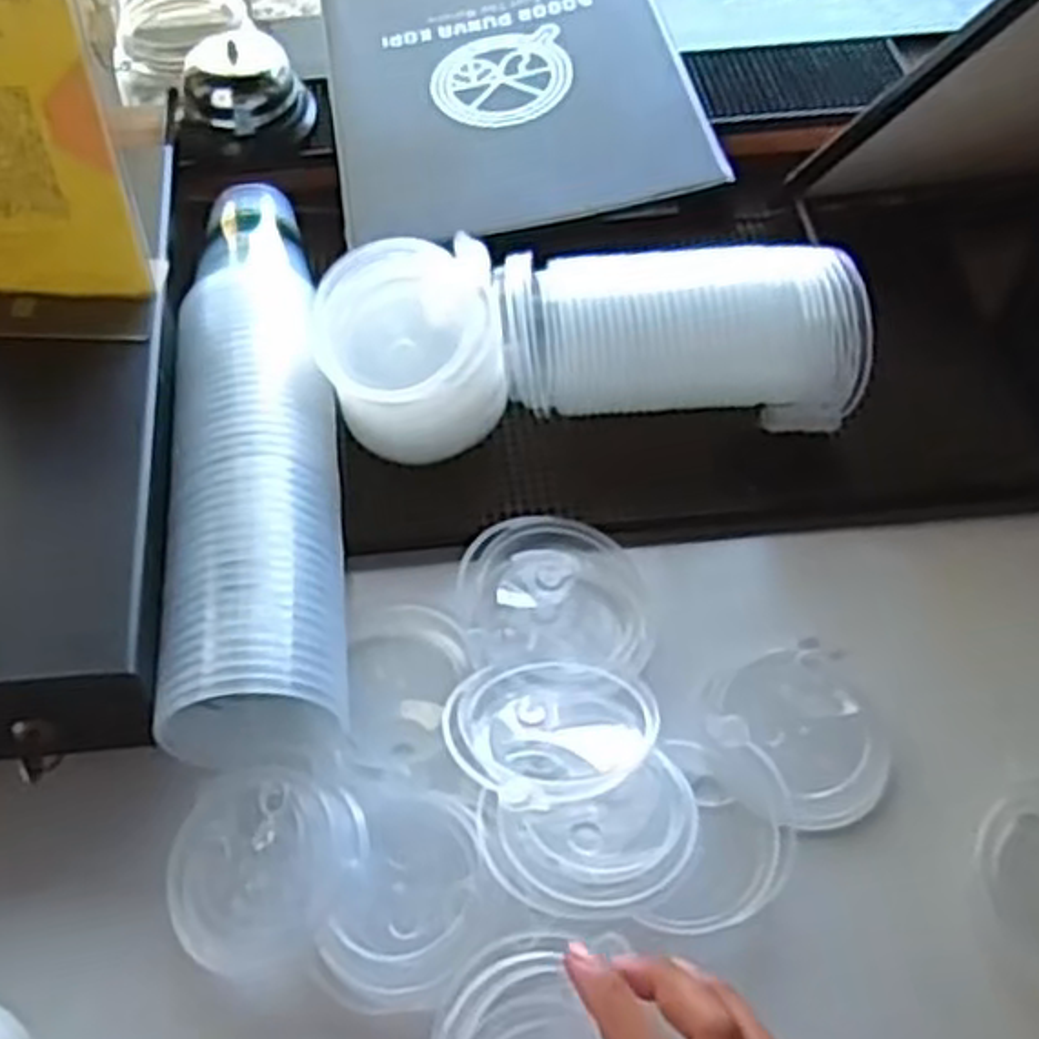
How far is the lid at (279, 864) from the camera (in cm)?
53.0
